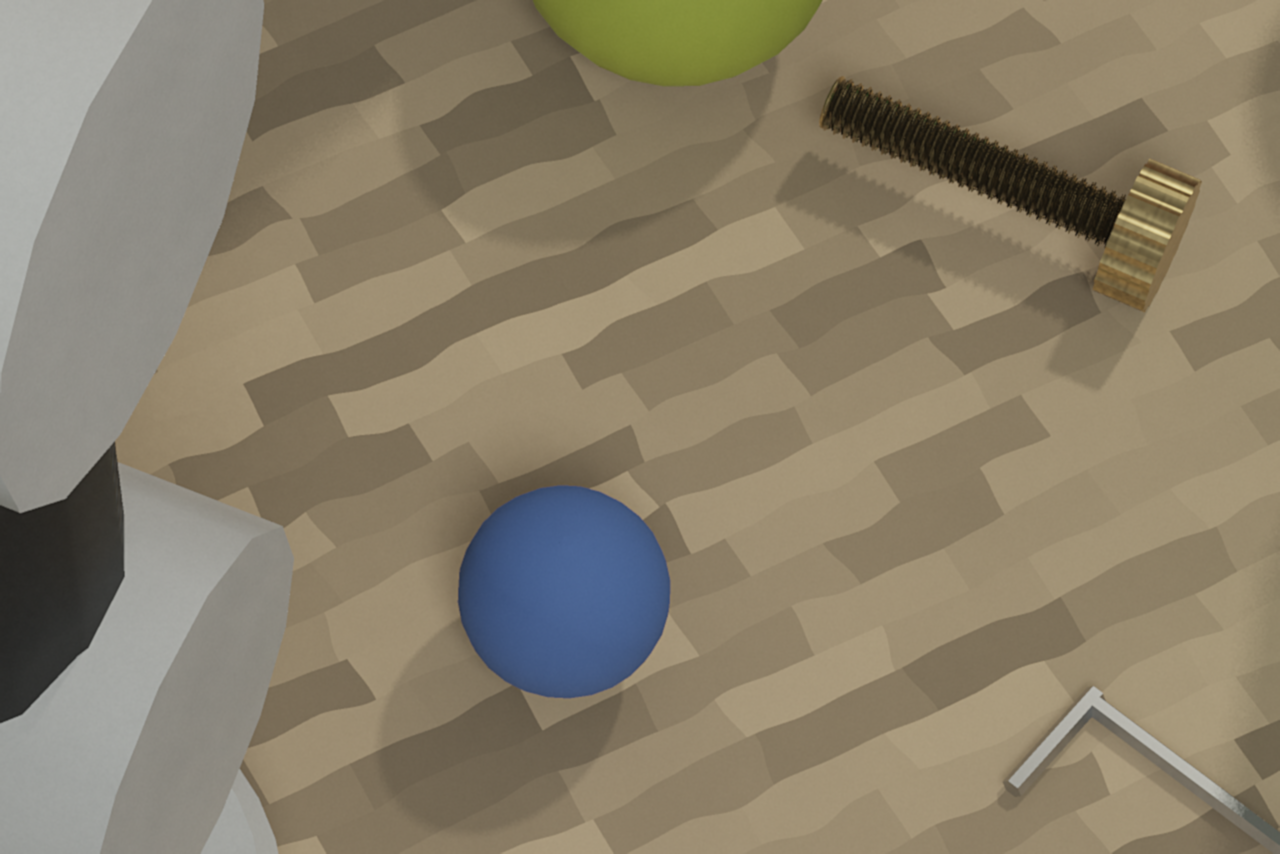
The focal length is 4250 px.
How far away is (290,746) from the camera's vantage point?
2.612 feet

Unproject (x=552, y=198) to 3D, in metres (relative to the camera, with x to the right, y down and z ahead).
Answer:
(-0.018, -0.046, 0.861)

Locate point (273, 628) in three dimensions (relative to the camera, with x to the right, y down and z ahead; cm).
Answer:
(-5.8, 3.2, 67.6)

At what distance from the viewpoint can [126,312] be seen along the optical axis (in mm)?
532

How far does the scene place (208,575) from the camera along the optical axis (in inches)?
24.82

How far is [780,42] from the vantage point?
2.794 ft

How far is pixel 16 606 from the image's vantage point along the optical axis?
23.35 inches

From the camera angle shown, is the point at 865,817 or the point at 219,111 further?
the point at 865,817

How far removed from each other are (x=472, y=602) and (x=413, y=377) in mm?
71

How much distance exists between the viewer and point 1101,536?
2.717ft

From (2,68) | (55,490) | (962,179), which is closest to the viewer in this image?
(2,68)

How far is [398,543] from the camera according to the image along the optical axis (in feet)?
2.69

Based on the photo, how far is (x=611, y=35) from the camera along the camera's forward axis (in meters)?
0.84

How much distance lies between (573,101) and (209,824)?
9.35 inches

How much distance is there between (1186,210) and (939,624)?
99 millimetres

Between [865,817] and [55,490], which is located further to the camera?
[865,817]

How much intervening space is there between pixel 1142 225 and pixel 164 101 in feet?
1.17

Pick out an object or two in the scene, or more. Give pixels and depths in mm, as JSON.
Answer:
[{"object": "ball", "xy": [564, 592], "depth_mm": 773}]
